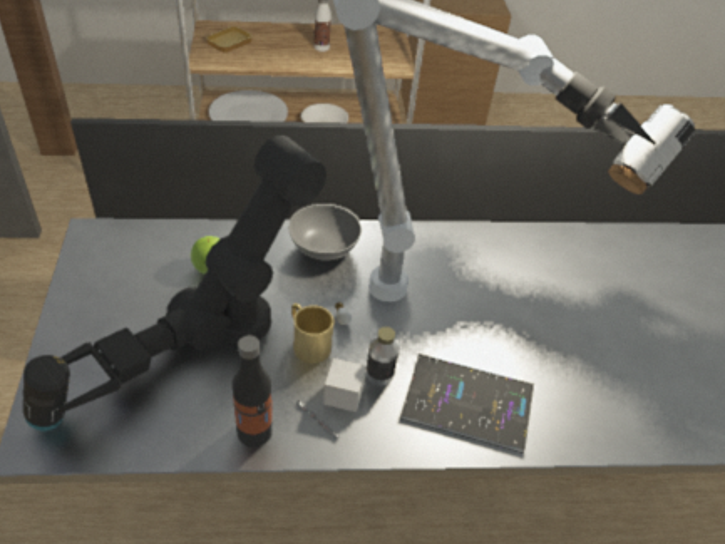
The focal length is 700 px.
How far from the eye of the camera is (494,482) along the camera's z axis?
203.5 centimetres

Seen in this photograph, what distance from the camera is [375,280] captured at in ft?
4.554

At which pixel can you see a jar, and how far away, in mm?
(650,156), 1227 mm

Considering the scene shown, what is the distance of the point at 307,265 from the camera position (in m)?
1.454

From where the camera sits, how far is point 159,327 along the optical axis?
1207 millimetres

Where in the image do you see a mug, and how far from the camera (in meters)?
(313, 323), 1.298 meters

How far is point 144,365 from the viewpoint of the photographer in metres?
1.165

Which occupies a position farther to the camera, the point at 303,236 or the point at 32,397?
the point at 303,236

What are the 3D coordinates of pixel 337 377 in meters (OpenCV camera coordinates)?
(-0.042, 0.179, 1.179)

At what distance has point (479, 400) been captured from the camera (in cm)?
122.7

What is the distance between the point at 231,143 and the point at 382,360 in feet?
2.296

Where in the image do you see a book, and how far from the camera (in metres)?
(469, 402), 1.222 metres

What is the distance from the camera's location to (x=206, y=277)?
1229 mm

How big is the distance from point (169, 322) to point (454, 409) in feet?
1.702

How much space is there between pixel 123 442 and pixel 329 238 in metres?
0.616

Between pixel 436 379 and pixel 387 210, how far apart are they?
1.028ft

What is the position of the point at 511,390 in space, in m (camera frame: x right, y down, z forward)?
(0.265, 0.212, 1.248)

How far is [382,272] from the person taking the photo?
1368mm

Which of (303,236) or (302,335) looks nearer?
(302,335)

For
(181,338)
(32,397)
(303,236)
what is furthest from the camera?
(303,236)

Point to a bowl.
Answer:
(325,231)
